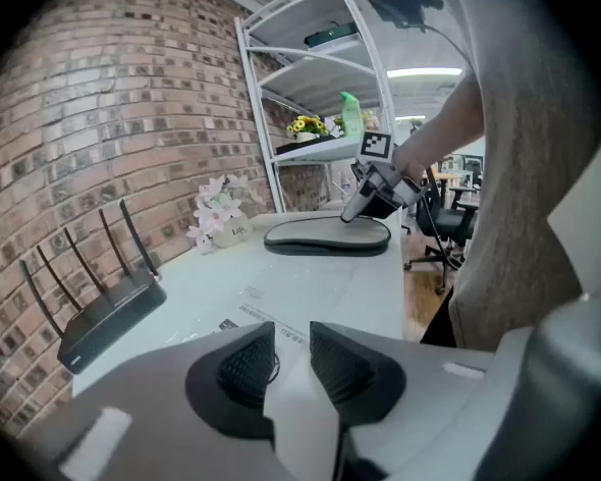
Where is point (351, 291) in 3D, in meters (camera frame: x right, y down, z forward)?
(0.068, 0.068, 0.191)

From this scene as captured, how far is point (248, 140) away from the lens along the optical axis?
660 millimetres

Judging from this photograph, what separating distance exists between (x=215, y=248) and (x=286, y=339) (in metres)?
0.391

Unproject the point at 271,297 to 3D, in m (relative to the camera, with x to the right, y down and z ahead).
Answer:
(-0.042, 0.082, 0.209)

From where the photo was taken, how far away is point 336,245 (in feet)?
0.901

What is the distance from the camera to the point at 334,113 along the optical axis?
3.792 ft

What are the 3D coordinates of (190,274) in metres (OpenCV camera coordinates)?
(-0.255, 0.079, 0.304)

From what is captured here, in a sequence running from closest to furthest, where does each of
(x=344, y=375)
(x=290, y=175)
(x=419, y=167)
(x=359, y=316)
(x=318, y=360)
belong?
(x=344, y=375) → (x=318, y=360) → (x=359, y=316) → (x=419, y=167) → (x=290, y=175)

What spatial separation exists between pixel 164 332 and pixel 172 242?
37.1 centimetres

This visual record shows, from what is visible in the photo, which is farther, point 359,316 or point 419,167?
point 419,167

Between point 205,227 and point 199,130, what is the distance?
0.434 meters

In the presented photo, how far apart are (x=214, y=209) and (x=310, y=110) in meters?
1.270

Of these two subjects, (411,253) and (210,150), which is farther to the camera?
(411,253)

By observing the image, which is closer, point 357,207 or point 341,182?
point 357,207

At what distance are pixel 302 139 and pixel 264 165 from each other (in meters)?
0.244

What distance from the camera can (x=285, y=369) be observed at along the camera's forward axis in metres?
0.113

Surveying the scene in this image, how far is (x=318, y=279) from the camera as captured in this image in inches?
8.97

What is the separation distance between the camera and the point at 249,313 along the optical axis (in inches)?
7.28

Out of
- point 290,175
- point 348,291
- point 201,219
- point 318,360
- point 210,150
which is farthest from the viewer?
point 290,175

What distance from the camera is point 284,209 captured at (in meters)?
0.842

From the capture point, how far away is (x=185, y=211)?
453 mm

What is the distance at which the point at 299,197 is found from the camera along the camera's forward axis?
1.103 m

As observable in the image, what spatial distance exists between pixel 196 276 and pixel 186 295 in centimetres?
6.4
